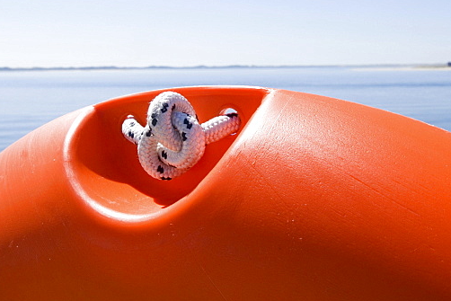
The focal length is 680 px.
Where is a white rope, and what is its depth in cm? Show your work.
Location: (174, 135)
Edges: (130, 141), (240, 119)
Apparent span = sqrt((240 - 130)**2 + (141 - 119)**2) = 112 px
Actual span ~ 7.1 cm
Distance from the camera = focal length * actual span / apparent span = 680 * 7.1 / 112 = 43.1 cm
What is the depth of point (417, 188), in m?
0.362
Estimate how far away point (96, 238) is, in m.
0.393
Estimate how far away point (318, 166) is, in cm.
37.1
